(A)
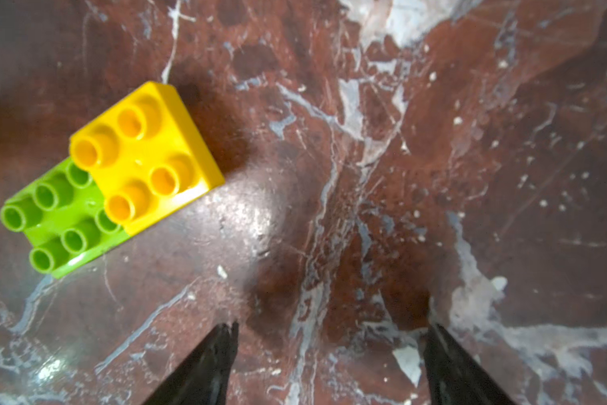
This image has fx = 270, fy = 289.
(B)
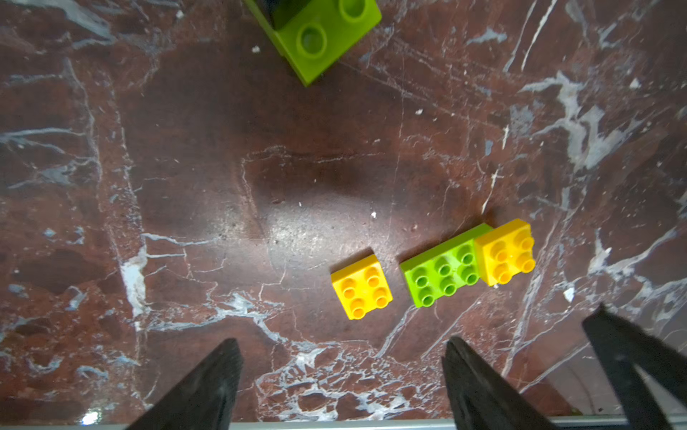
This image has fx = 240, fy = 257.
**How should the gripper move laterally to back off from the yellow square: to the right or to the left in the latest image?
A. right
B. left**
B.

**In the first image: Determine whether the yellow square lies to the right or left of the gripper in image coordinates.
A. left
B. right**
A.

